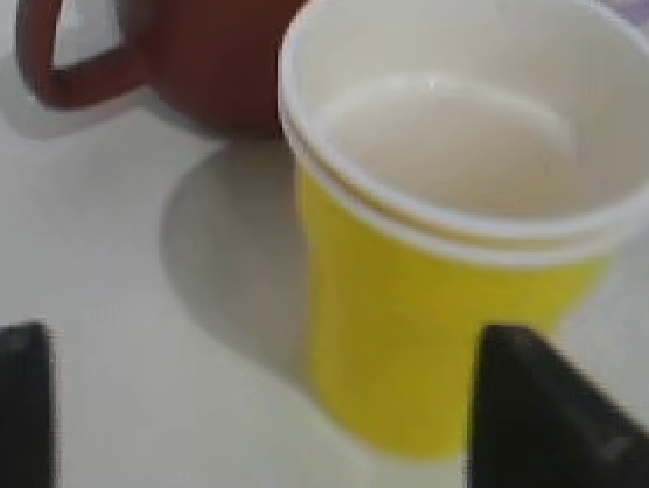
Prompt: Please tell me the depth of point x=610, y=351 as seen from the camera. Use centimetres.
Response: 27.2 centimetres or so.

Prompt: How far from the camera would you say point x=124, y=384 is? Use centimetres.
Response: It's roughly 25.2 centimetres from the lens.

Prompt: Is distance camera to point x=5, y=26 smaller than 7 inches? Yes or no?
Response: no

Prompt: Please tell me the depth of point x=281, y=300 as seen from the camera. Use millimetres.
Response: About 272 millimetres.

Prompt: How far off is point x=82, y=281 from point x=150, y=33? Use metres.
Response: roughly 0.067 metres

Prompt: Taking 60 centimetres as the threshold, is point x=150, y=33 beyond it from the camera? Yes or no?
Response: no

